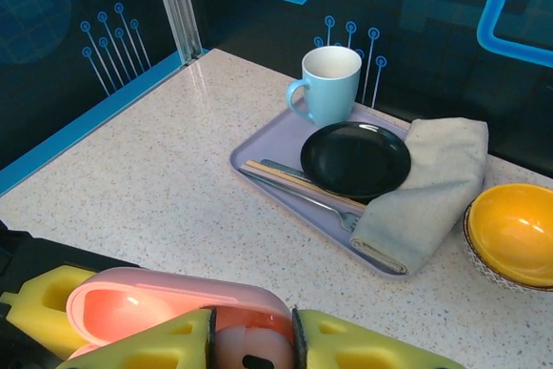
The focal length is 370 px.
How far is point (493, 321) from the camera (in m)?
0.388
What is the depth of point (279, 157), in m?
0.562
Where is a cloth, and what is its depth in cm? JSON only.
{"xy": [404, 225], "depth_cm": 43.0}
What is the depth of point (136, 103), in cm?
70.2
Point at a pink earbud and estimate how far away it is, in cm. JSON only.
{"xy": [255, 358], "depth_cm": 8.2}
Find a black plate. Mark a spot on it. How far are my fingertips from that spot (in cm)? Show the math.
Where the fingertips would meet: at (255, 329), depth ≈ 9.3 cm
Black plate: at (357, 160), depth ≈ 52.8 cm
Ahead = object depth − fingertip depth = 52.8 − 9.3 = 43.5 cm
Right of the fingertips ≈ 15.1 cm
Down from the fingertips ≈ -7.7 cm
Total distance = √(ahead² + right² + down²) = √(43.5² + 15.1² + (-7.7)²) = 46.7 cm
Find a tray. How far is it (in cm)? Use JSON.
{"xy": [279, 141], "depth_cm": 58.5}
